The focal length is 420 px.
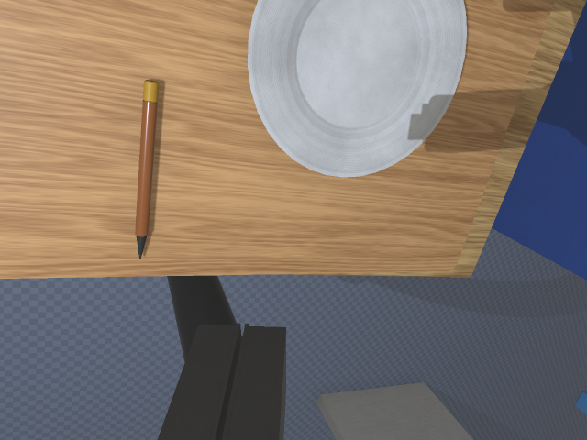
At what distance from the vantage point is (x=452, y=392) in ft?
7.33

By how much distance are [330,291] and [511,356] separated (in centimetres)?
131.9

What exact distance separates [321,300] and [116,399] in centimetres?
81.2

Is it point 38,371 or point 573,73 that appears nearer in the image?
point 573,73

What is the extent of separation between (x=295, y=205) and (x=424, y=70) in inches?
6.68

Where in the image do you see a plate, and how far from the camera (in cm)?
(354, 77), 36.4 cm

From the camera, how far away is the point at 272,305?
156.4cm

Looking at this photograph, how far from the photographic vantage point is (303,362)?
1.74 m

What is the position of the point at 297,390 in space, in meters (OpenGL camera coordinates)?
(0.018, -0.730, -1.797)

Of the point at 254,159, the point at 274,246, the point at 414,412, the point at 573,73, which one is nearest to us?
the point at 254,159

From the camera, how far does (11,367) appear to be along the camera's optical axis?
1.29m

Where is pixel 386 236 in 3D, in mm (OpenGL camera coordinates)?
(100, -17, -454)

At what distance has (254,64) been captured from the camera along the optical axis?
0.32 metres

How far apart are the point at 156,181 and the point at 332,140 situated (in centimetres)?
15.4

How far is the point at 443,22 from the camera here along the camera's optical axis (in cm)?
36.5

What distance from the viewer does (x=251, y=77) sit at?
1.055 ft

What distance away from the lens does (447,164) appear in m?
0.45

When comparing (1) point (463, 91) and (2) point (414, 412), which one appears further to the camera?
(2) point (414, 412)

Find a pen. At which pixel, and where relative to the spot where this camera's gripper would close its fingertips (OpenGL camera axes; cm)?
(146, 161), offset (-10.1, 7.7, -22.4)
